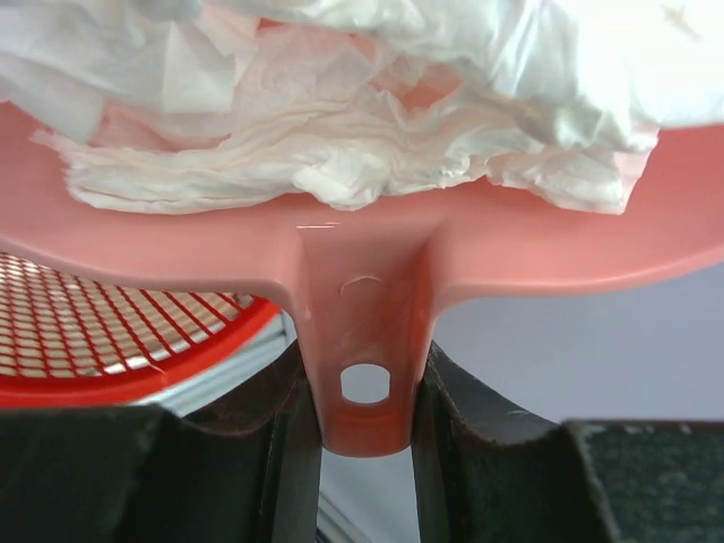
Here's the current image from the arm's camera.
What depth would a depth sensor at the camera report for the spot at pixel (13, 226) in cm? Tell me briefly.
The distance between the lens and the spot at pixel (13, 226) is 7.7 cm.
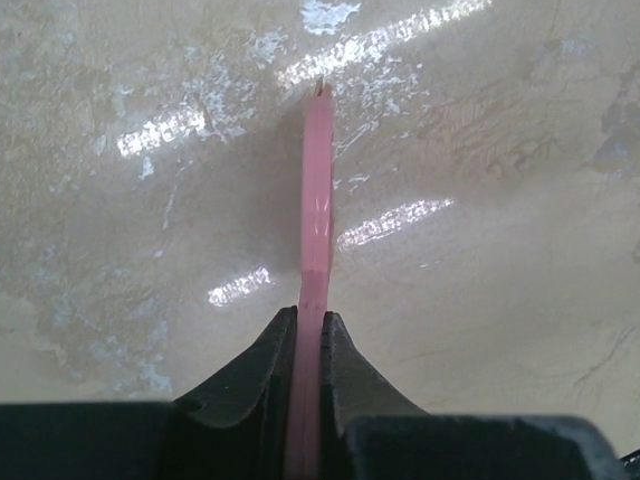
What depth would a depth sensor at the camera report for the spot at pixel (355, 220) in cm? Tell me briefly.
The distance between the lens and the spot at pixel (355, 220) is 28.1 cm.
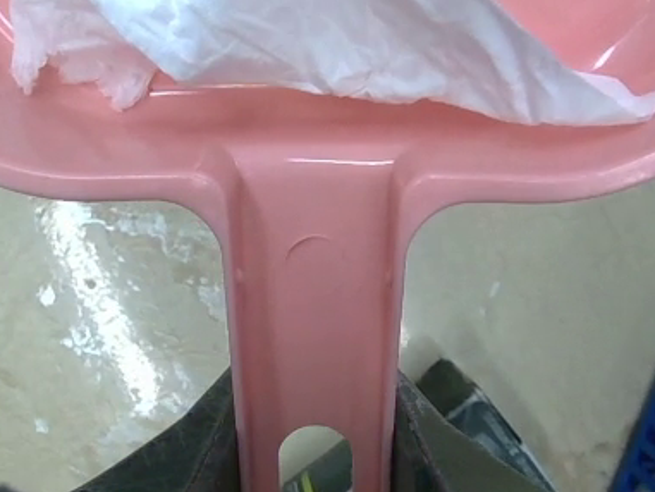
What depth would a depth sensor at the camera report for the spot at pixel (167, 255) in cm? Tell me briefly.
The distance between the lens and the spot at pixel (167, 255) is 34.9 cm.
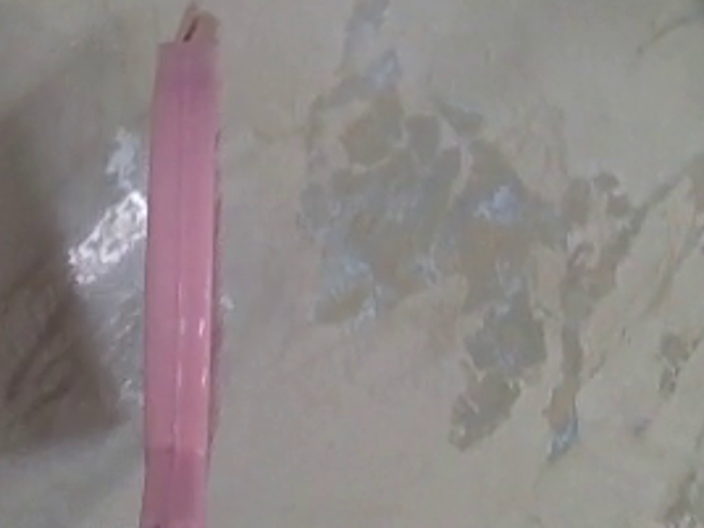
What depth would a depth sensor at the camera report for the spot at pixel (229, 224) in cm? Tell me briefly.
The distance between the lens and the spot at pixel (229, 224) is 31.4 cm.
